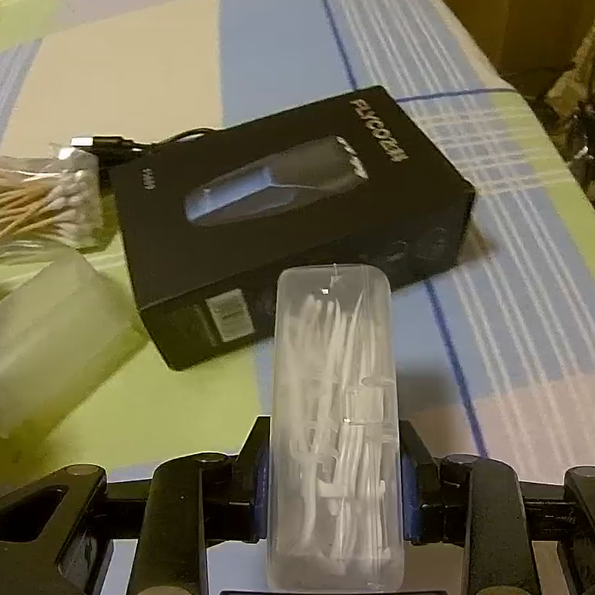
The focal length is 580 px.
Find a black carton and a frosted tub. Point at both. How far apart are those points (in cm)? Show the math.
Black carton: pixel (295, 208), depth ≈ 20.8 cm
Frosted tub: pixel (40, 332), depth ≈ 20.9 cm
Gap in the image plane ≈ 11.3 cm
Depth gap = 20.9 - 20.8 = 0.1 cm
Total distance = √(gap in the image plane² + depth gap²) = √(11.3² + 0.1²) = 11.3 cm
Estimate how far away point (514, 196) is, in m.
0.26
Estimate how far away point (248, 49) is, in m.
0.34
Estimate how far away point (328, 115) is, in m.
0.24
